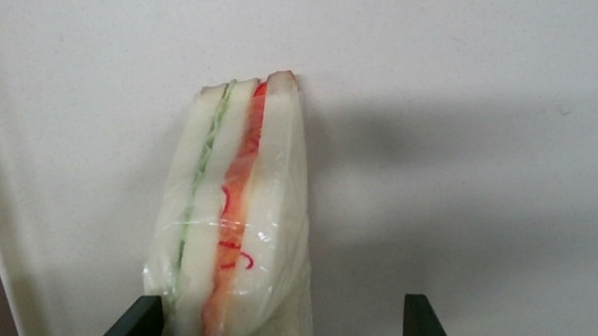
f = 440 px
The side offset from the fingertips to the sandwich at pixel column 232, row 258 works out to 1.5 cm left.
